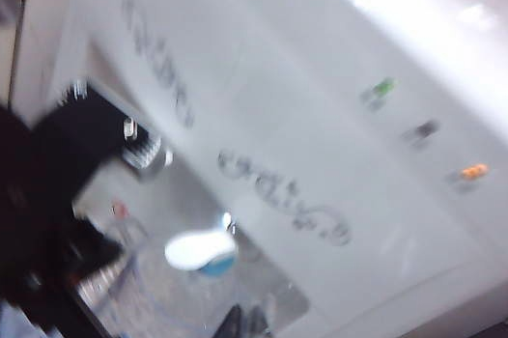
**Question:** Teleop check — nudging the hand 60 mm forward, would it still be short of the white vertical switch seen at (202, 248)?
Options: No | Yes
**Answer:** Yes

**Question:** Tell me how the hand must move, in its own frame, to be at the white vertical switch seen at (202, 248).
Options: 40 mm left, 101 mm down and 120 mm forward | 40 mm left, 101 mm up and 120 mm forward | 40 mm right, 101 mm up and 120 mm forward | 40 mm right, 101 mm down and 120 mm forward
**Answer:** 40 mm left, 101 mm down and 120 mm forward

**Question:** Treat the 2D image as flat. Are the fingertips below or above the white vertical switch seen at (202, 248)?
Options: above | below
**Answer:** below

